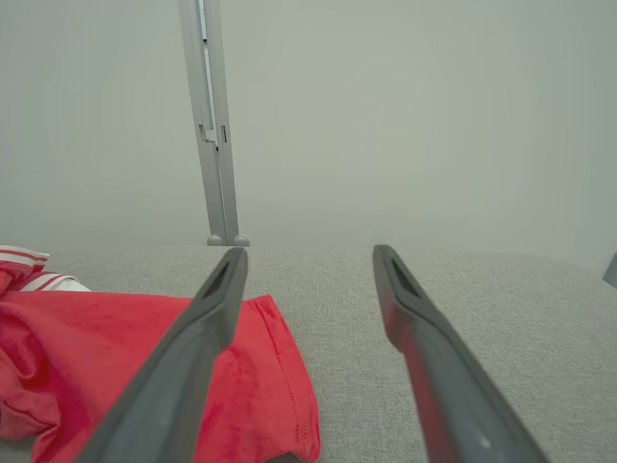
A string stretched from point (397, 17) to point (400, 334) would measure 678 millimeters.
The depth offset of point (66, 111) relative to point (400, 334) is 591 millimeters.
Between point (394, 60) and point (238, 232), the nearer to the camera turns out to be point (394, 60).
Point (549, 20) lies at roughly 582 millimeters from the camera.
The straight-line distance between point (549, 20) and point (238, 232) is 772 millimeters.
From where the picture was taken, point (397, 17) is about 589 millimeters away.
